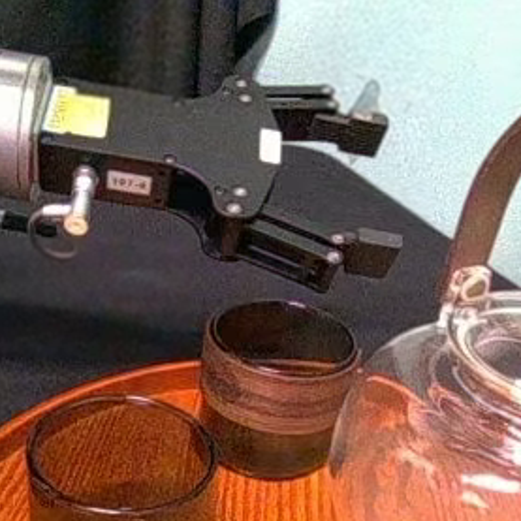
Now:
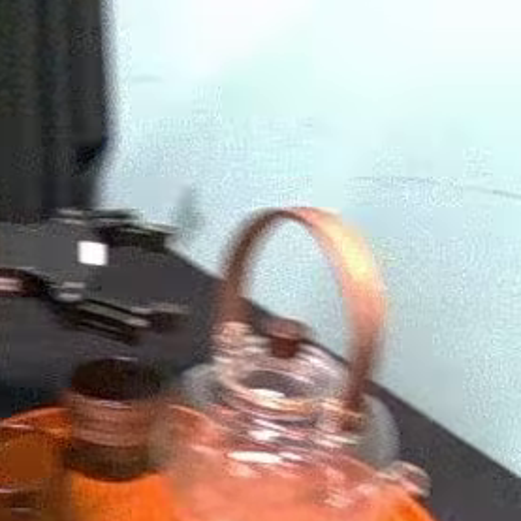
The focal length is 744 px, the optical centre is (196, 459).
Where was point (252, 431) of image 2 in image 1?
[490, 440]
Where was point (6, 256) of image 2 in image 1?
[139, 143]
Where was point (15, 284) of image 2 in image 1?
[152, 186]
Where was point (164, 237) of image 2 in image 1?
[362, 132]
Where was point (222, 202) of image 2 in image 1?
[408, 103]
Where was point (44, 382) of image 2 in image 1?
[170, 322]
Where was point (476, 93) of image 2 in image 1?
out of view
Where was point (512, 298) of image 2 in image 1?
out of view
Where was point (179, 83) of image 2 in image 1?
out of view
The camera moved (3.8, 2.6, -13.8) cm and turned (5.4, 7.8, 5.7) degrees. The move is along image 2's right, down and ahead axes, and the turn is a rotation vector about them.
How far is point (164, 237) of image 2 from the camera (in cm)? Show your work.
Match in image 1: (362, 132)
Lens distortion: small
Without the rotation = (362, 132) rotated by (-5.4, -7.8, -5.7) degrees = (226, 208)
Disparity in x = 226 − 164 = 62 px
Pixels from centre = 226 − 196 = 30 px
Depth = (focal length × move right − pixels from centre × move ahead) / disparity = (744 × 3.8 − 30 × (-13.8)) / 62 = (2827.2 − (-414)) / 62 = 3241.2 / 62 = 52.3 cm
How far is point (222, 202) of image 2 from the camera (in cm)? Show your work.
Match in image 1: (408, 103)
Lens distortion: small
Without the rotation = (408, 103) rotated by (-5.4, -7.8, -5.7) degrees = (266, 180)
Disparity in x = 266 − 222 = 44 px
Pixels from centre = 266 − 196 = 70 px
Depth = (focal length × move right − pixels from centre × move ahead) / disparity = (744 × 3.8 − 70 × (-13.8)) / 44 = (2827.2 − (-966)) / 44 = 3793.2 / 44 = 86.2 cm
